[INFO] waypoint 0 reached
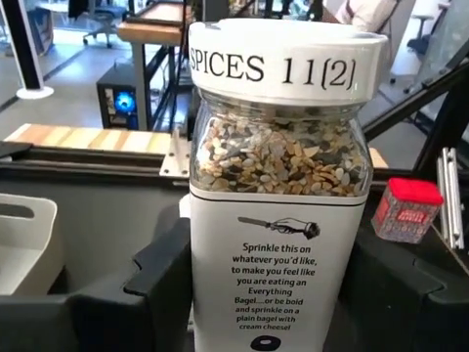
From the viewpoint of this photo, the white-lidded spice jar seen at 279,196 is 2.8 in away.
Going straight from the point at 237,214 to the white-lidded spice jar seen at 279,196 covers 0.4 in.
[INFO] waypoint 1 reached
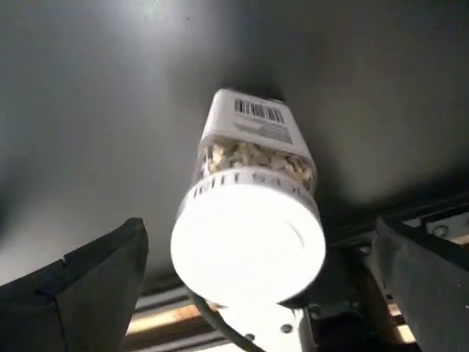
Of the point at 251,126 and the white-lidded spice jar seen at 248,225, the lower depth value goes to the white-lidded spice jar seen at 248,225.
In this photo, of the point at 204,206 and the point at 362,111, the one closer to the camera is the point at 204,206.
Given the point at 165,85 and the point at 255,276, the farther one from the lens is the point at 165,85.
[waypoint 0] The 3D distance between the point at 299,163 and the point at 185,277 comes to 1.6 in.
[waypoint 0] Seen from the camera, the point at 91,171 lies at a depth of 20.3 in.
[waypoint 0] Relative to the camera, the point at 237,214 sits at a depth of 2.9 in.
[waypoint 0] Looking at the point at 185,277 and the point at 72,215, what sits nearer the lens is the point at 185,277.
